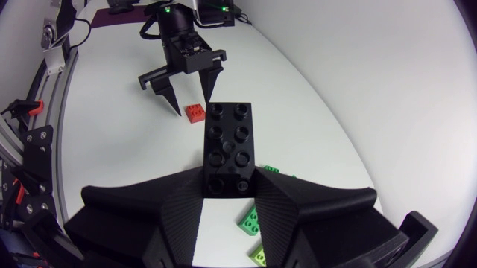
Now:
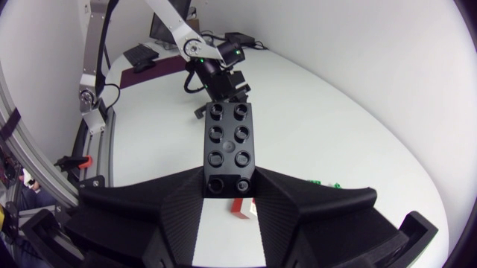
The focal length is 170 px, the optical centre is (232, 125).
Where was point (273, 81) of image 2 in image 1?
[249, 57]
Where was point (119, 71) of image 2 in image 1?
[94, 9]
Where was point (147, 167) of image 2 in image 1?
[99, 120]
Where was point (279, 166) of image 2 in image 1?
hidden
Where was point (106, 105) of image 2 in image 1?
[72, 44]
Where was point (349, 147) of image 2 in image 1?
[308, 143]
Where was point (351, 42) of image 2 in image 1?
[339, 47]
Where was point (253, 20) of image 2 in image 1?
out of view
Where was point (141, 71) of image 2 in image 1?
[116, 13]
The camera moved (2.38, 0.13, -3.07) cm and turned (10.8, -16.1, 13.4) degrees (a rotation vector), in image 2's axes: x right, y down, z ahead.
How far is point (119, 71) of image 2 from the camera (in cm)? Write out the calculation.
Match in image 1: (94, 9)
Lens distortion: too large to triangulate
Estimated depth ≈ 76.2 cm
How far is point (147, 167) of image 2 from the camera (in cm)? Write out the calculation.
Match in image 1: (99, 120)
Lens distortion: too large to triangulate
Estimated depth ≈ 33.7 cm
